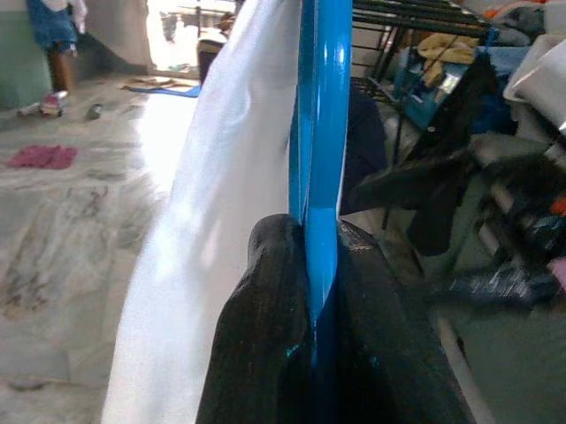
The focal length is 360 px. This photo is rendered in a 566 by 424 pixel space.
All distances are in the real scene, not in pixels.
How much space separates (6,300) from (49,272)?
12.9 cm

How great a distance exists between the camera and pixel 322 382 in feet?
0.215

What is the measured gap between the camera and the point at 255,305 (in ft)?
0.201

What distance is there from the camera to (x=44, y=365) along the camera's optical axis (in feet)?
2.908

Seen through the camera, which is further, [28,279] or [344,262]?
[28,279]

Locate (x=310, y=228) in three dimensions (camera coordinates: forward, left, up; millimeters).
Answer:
(72, -5, -4)

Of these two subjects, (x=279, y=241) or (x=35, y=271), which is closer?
(x=279, y=241)

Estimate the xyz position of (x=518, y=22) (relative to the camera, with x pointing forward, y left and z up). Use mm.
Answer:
(1334, -851, 691)

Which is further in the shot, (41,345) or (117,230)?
(117,230)

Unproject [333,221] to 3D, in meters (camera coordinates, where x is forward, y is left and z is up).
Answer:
(0.072, -0.009, -0.002)

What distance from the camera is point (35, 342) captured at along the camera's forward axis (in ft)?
3.039

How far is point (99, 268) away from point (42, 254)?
203mm

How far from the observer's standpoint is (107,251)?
1.219m

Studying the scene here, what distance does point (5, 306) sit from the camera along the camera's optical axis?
0.998 m

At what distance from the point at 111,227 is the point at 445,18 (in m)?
1.312

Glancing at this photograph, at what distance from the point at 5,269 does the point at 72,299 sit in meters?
0.259

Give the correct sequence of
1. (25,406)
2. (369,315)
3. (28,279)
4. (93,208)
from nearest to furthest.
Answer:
(369,315)
(25,406)
(28,279)
(93,208)

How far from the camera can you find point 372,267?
0.069m

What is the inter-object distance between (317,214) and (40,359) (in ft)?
3.594

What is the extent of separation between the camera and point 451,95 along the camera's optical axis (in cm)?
85.2

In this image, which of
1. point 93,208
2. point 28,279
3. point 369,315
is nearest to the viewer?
point 369,315

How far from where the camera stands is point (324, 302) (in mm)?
68

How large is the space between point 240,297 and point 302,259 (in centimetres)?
1.5
